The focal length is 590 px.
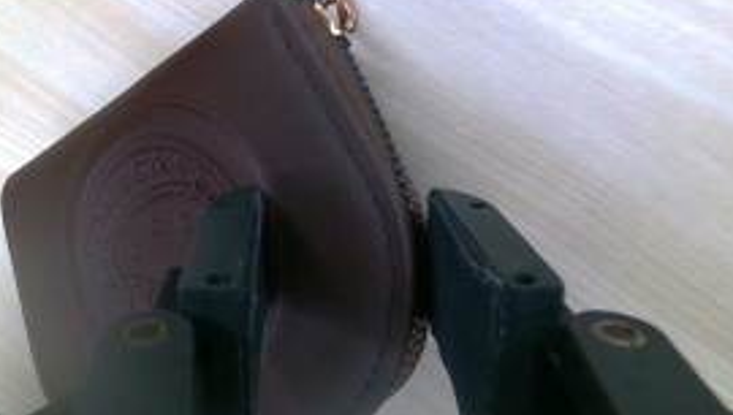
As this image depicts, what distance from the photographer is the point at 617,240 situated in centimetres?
15.1

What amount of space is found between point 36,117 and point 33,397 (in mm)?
92

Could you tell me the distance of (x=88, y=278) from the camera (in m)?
0.128

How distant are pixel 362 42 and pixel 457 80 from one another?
0.083ft

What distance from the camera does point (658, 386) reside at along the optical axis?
2.51 inches

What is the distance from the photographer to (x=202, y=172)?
0.115 m

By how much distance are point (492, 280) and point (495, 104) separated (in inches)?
3.17

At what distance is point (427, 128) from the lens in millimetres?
152

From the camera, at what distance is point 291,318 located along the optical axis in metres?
0.114

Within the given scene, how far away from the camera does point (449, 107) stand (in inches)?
5.90

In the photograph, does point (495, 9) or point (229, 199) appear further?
point (495, 9)

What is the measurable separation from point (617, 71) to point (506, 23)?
1.08 inches

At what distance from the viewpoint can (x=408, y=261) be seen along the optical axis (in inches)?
4.06

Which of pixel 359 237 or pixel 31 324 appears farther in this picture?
pixel 31 324

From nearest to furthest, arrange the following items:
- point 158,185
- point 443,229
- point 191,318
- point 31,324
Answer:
point 191,318 → point 443,229 → point 158,185 → point 31,324

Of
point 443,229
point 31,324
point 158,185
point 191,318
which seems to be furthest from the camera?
point 31,324

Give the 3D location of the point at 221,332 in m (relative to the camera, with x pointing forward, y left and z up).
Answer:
(0.073, 0.018, -0.016)

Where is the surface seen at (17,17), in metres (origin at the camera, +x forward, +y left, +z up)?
(0.160, 0.102, 0.056)

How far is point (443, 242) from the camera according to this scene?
0.095 metres

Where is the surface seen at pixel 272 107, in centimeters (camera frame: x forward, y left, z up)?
(10.9, 1.8, 1.9)

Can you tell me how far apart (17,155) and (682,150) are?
18.0 centimetres

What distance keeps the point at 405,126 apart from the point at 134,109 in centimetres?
6.7

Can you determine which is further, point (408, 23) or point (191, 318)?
point (408, 23)
